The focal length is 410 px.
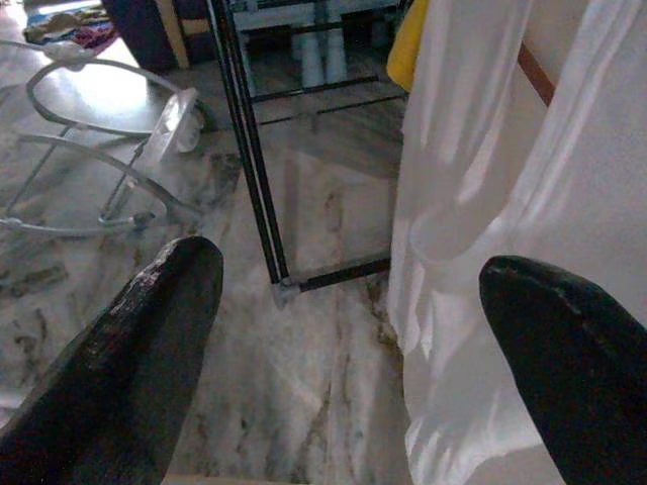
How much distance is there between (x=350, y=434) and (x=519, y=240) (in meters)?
0.617

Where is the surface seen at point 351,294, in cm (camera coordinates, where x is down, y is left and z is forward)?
(11.3, -4.9, 90.7)

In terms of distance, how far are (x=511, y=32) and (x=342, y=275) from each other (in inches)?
26.32

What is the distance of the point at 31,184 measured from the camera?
3.807ft

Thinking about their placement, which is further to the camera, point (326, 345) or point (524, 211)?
point (326, 345)

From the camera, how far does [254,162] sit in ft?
2.419

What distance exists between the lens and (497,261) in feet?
0.321

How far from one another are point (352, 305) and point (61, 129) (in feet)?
3.712

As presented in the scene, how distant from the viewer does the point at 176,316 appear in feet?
0.238

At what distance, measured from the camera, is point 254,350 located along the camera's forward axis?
2.729 ft

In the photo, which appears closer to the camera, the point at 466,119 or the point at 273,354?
the point at 466,119

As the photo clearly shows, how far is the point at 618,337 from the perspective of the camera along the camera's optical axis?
0.064 metres

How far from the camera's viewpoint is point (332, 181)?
44.47 inches

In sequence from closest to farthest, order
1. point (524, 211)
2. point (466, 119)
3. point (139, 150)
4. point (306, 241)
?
point (524, 211), point (466, 119), point (306, 241), point (139, 150)

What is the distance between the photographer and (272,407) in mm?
762

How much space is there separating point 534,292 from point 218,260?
0.228ft

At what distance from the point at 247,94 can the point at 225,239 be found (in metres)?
0.421

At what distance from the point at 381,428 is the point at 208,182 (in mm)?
775

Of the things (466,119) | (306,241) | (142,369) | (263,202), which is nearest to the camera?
(142,369)

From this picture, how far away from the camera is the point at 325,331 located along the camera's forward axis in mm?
854

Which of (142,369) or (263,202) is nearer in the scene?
(142,369)

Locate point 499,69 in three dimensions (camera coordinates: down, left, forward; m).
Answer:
(-0.113, -0.111, 0.267)

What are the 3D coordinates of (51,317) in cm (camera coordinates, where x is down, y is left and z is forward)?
(16.2, 60.6, 89.2)
